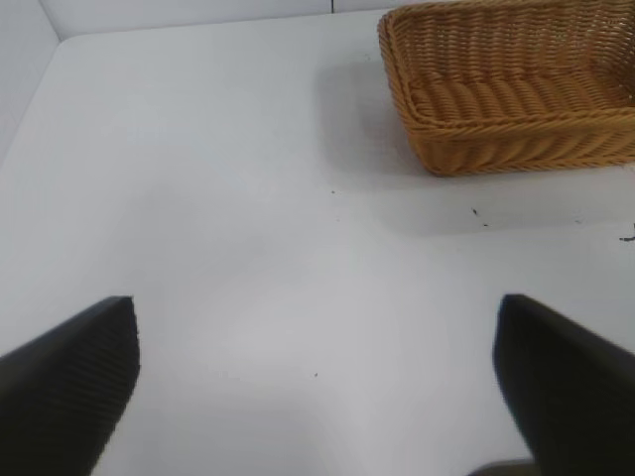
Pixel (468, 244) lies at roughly 40.0 cm from the camera.
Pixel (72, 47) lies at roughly 58.9 cm from the camera.
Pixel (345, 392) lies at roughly 33.2 cm from the camera.
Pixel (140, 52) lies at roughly 57.7 cm from the camera.
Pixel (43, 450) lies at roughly 8.6 cm from the camera.
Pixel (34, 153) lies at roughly 47.6 cm from the camera.
